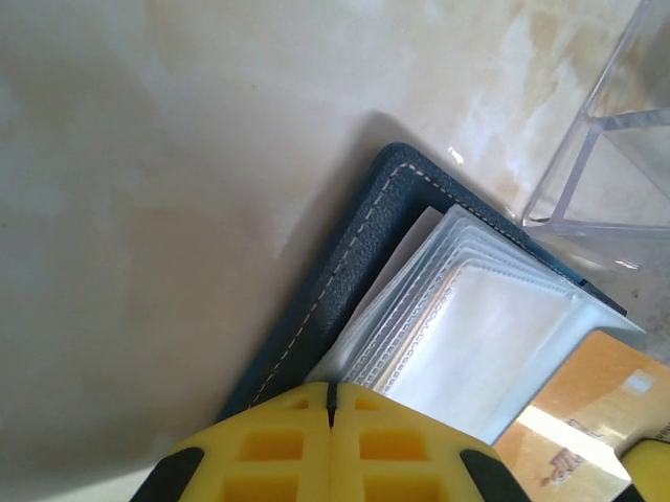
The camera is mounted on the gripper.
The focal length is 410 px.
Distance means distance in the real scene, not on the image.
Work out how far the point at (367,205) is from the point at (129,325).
About 4.6cm.
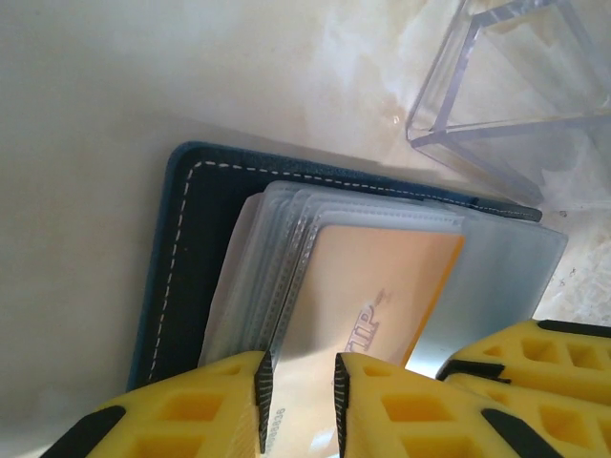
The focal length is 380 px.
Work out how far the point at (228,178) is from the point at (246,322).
About 3.3cm.
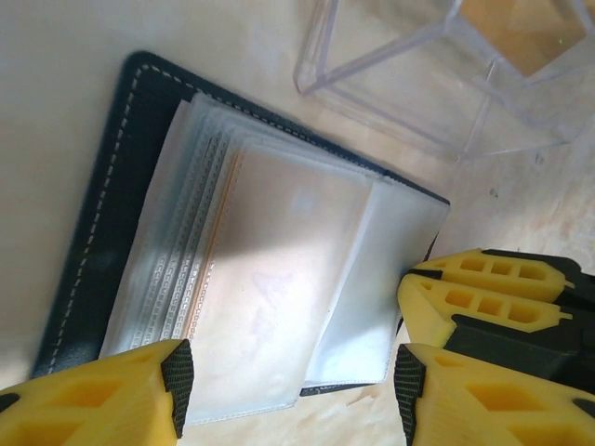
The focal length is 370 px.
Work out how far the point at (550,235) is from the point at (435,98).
About 21.7cm.
